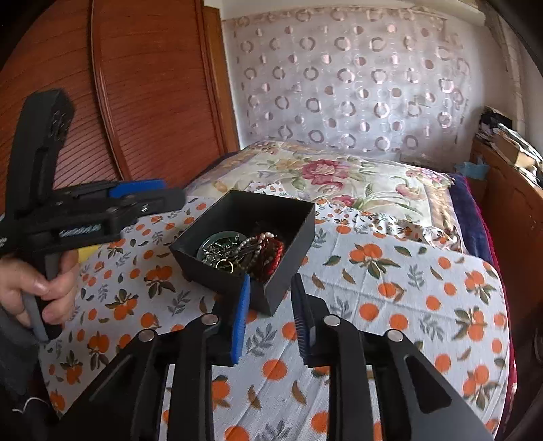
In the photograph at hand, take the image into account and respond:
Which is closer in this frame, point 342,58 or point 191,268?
point 191,268

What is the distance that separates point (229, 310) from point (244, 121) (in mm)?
2389

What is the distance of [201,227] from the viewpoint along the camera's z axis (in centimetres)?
25.5

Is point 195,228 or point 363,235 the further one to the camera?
point 363,235

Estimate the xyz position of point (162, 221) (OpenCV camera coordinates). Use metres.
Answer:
(-0.209, -0.014, 0.366)

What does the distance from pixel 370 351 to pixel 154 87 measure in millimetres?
1165

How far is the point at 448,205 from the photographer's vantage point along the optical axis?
721mm

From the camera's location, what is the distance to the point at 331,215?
0.750m

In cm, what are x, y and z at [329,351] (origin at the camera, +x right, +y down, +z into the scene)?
(2.2, 4.5, 6.5)

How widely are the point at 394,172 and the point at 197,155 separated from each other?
1.135 meters

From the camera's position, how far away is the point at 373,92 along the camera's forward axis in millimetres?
1380

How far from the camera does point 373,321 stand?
0.174 m

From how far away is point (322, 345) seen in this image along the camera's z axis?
68 mm

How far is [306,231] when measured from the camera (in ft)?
0.753

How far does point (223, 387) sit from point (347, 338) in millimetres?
145

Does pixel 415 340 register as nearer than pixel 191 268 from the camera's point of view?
Yes

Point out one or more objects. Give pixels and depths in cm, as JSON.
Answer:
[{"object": "orange-print cloth", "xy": [407, 305], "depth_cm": 17.7}]

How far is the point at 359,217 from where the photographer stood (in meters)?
0.722
